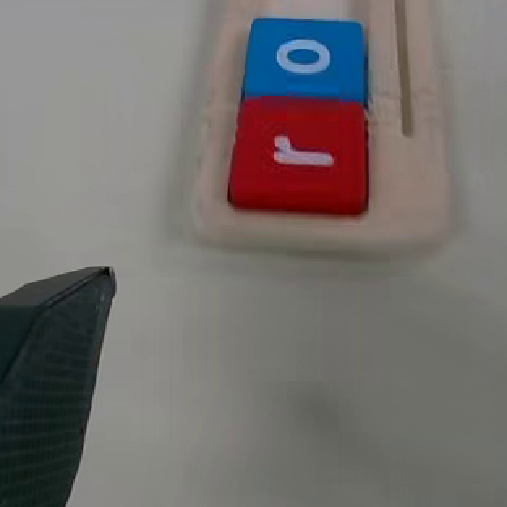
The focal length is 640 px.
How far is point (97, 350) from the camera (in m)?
0.098
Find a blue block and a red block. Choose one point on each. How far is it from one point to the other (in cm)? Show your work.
Blue block: at (298, 57), depth ≈ 18.5 cm
Red block: at (298, 154), depth ≈ 16.5 cm
Offset across the image ≈ 3.2 cm
Depth offset = 18.5 − 16.5 = 2.0 cm
Total distance = √(offset across the image² + depth offset²) = √(3.2² + 2.0²) = 3.8 cm
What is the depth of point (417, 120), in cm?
17.8
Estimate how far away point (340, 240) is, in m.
0.158
